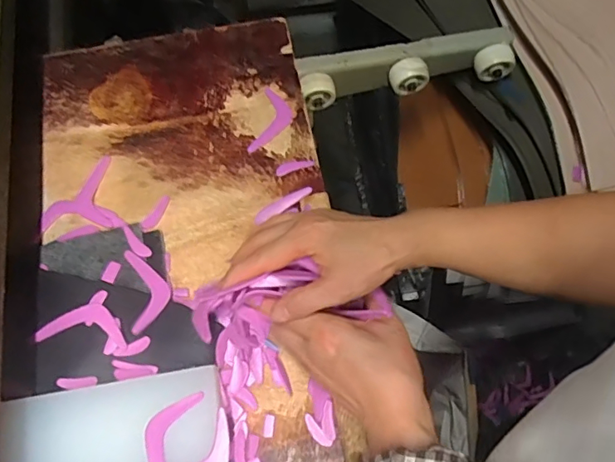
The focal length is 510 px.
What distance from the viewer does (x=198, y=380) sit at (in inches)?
15.40

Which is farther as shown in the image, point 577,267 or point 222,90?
point 222,90

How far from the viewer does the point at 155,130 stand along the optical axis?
51.3 cm

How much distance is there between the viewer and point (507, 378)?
1.244 metres

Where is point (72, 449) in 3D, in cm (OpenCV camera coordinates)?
(-16.9, 15.7, 37.0)

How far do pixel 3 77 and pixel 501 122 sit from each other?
524mm

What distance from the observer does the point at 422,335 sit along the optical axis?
72.7 centimetres

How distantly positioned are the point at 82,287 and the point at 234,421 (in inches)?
6.82

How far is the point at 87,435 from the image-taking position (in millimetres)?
374

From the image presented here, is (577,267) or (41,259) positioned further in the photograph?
(41,259)

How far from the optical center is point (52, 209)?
1.585 feet

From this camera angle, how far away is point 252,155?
0.502 metres

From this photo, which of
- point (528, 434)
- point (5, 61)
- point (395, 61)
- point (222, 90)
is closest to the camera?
point (528, 434)

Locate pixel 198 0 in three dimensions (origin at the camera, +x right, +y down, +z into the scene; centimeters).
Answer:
(-34.7, -73.5, 163.9)

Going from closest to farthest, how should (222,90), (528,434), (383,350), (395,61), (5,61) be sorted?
(528,434)
(383,350)
(5,61)
(222,90)
(395,61)

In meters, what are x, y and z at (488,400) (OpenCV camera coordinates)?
(0.433, 0.404, 1.230)

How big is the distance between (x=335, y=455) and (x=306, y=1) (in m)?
1.535

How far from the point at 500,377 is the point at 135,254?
1.063 meters

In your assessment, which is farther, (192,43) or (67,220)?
(192,43)

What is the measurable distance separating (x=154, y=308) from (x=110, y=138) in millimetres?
186

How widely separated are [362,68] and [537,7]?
22.4cm

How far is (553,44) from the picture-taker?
58.2cm

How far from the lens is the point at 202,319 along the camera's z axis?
0.390m
